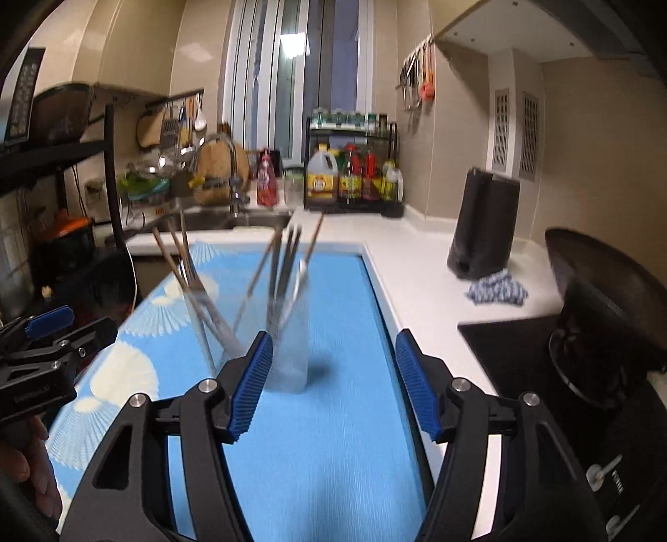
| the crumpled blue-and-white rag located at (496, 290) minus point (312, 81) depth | -607 millimeters |
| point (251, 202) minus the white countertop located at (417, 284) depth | 663 millimeters |
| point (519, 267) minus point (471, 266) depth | 100 millimeters |
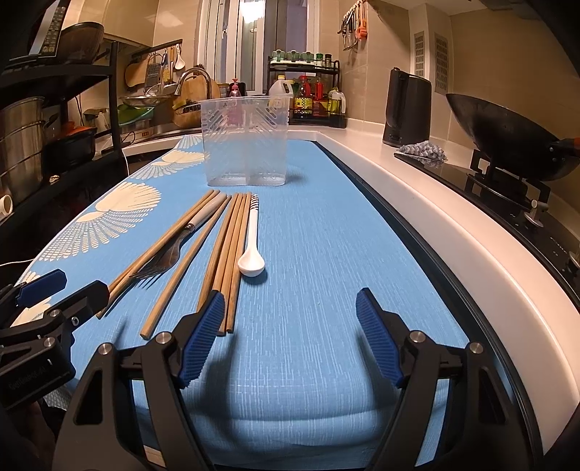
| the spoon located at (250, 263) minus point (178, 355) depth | 113 millimeters |
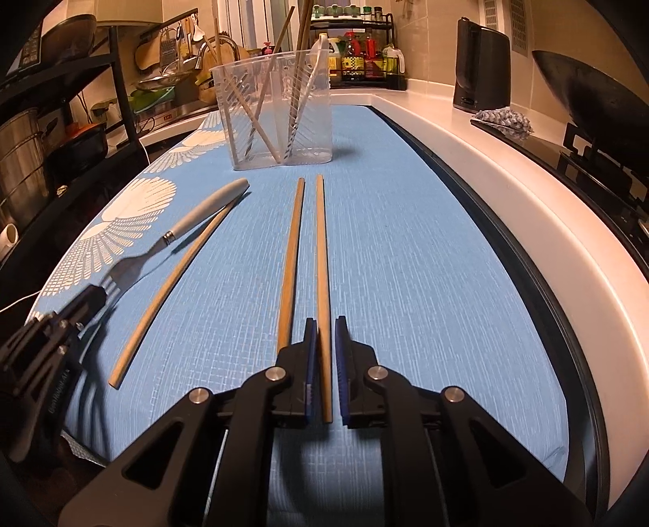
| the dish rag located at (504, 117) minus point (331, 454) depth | 262 millimeters |
